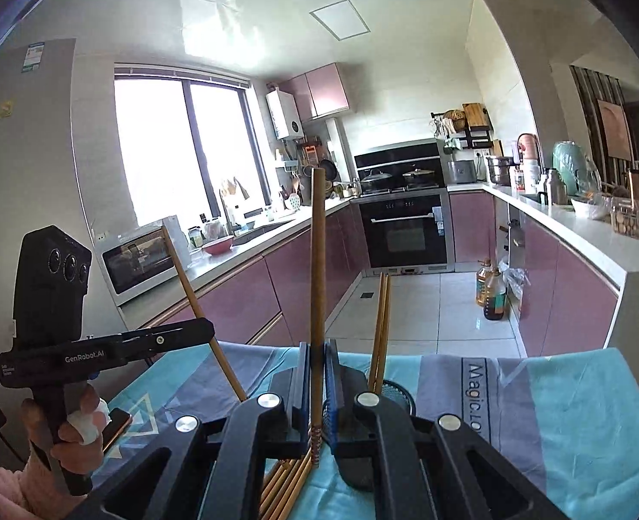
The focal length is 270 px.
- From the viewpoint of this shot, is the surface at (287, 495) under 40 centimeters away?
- yes
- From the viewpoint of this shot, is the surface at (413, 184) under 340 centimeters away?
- yes
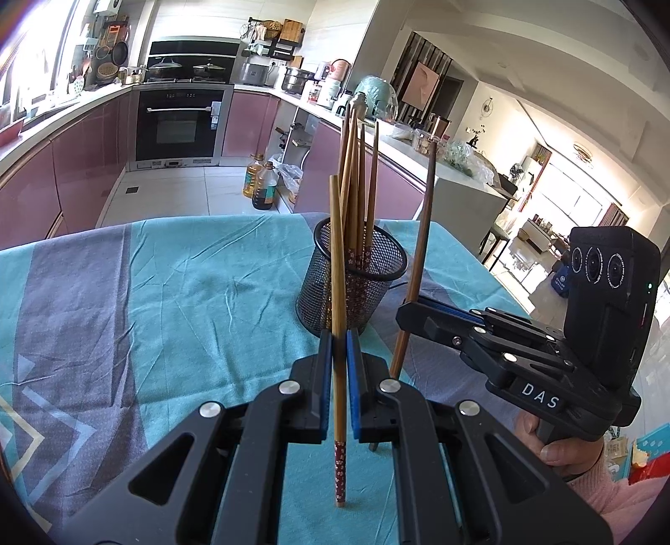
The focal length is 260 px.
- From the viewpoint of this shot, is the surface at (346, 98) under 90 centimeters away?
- no
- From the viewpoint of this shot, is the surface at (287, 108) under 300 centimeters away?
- yes
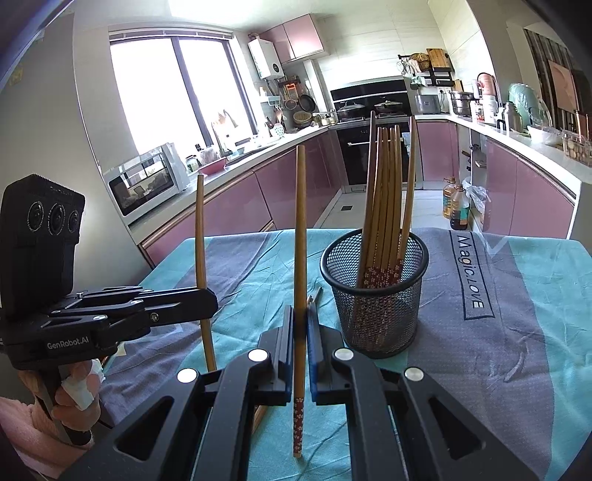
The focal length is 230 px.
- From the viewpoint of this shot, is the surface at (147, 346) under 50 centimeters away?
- yes
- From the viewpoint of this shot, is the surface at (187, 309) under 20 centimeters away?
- yes
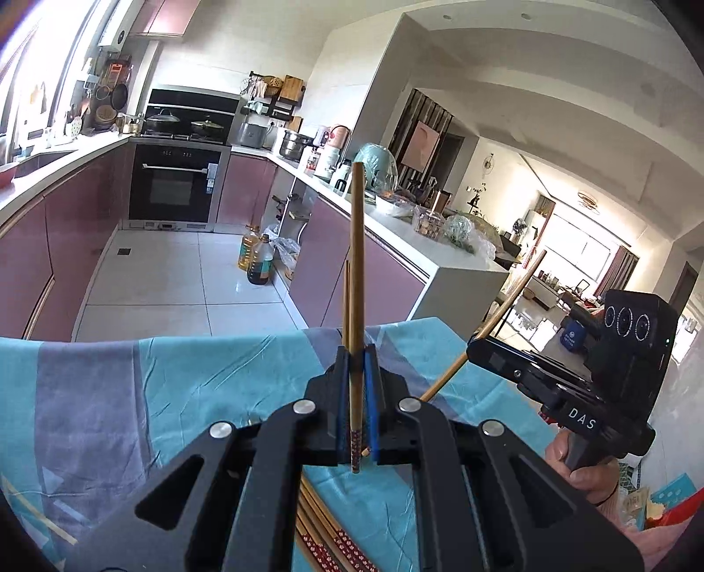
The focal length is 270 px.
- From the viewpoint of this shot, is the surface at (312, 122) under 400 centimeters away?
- yes
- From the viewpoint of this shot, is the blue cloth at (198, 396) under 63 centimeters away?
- yes
